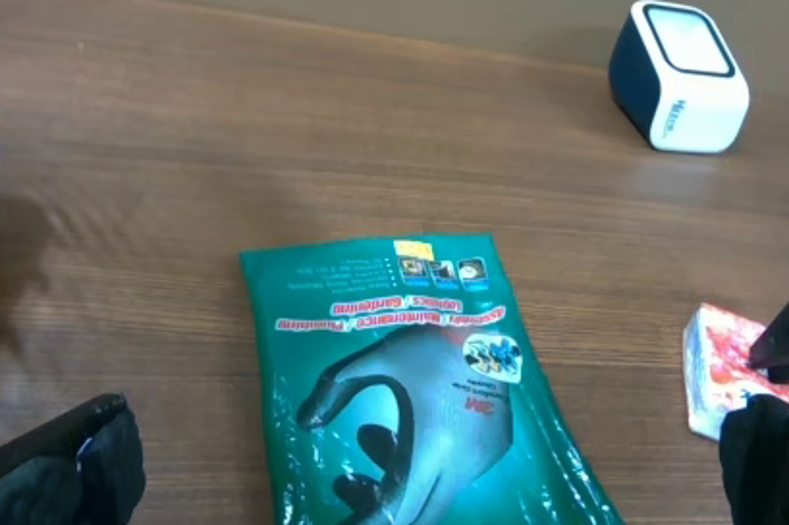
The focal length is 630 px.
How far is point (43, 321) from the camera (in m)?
0.28
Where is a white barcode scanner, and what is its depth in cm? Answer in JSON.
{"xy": [678, 80], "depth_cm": 50.5}
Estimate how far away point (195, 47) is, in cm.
50.8
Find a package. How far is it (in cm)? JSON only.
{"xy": [425, 458], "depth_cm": 24.6}
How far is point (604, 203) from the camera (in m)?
0.45
